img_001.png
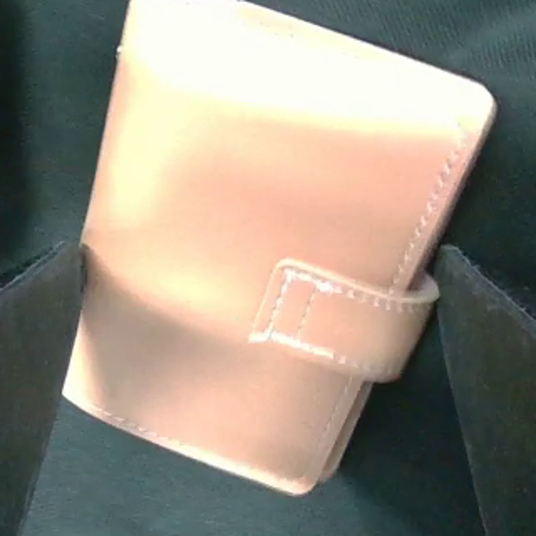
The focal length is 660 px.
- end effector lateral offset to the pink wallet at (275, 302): 4 millimeters right
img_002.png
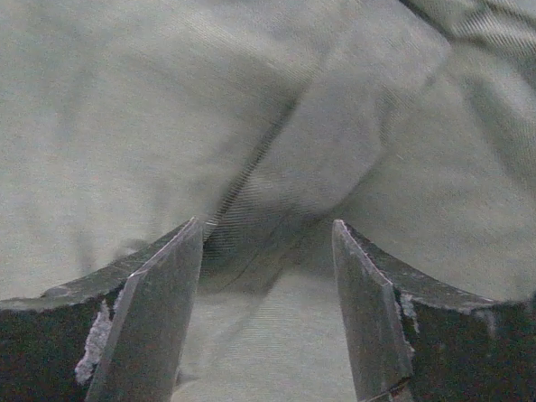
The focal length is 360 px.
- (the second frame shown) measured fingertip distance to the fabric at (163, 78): 80 millimeters
